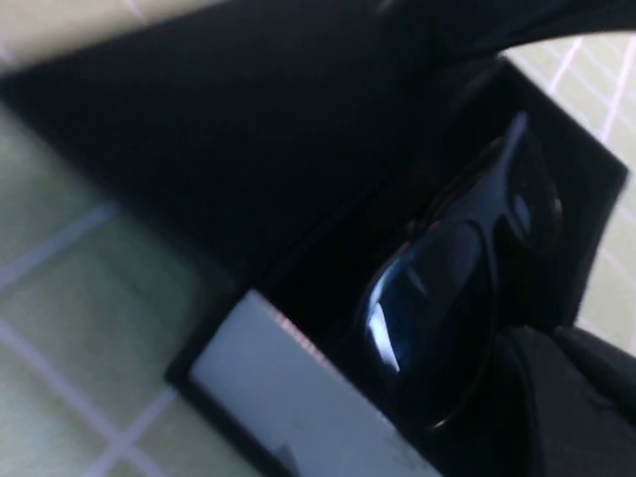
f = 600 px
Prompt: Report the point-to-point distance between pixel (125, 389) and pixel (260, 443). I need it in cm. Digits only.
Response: 2.9

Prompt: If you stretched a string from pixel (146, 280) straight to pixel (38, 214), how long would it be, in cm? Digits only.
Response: 2.6

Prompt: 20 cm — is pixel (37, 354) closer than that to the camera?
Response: Yes

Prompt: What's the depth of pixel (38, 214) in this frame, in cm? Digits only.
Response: 12.9

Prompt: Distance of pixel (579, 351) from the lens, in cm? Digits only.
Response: 8.6

